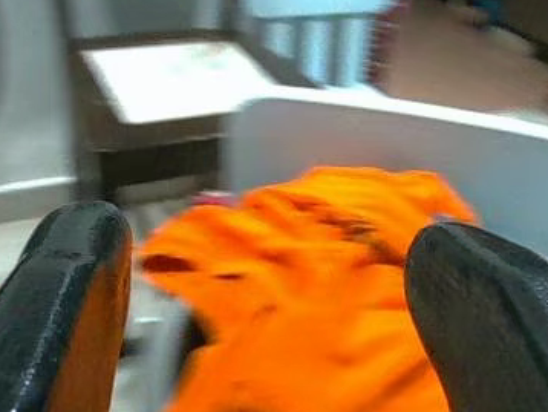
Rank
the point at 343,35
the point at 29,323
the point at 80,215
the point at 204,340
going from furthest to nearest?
the point at 343,35
the point at 204,340
the point at 80,215
the point at 29,323

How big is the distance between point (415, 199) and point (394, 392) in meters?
0.184

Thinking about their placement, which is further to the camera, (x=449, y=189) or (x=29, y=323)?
(x=449, y=189)

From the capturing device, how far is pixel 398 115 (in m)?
0.512

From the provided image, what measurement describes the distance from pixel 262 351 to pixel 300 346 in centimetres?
2.0

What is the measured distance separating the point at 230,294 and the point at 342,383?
0.100 m

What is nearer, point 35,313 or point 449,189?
point 35,313

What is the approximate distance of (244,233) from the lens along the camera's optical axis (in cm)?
41.1

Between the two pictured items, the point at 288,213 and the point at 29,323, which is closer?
the point at 29,323

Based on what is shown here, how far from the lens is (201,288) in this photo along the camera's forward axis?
1.271 feet

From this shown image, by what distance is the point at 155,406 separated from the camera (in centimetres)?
31.5

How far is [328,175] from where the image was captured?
1.550ft

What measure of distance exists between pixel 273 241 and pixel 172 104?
0.570 m

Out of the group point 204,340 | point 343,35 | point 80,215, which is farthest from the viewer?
point 343,35

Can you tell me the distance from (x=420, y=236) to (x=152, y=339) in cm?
27.8

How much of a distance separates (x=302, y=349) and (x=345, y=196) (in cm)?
15.9

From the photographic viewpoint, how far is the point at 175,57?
41.68 inches

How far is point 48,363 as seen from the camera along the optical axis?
0.194ft

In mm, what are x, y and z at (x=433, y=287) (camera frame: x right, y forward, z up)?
(24, 96, -12)

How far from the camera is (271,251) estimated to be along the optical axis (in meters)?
0.398

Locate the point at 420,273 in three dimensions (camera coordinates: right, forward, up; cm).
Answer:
(2.3, 10.3, -1.1)

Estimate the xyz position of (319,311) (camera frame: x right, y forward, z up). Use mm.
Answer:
(24, 338, -57)

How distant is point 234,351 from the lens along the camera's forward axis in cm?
32.6
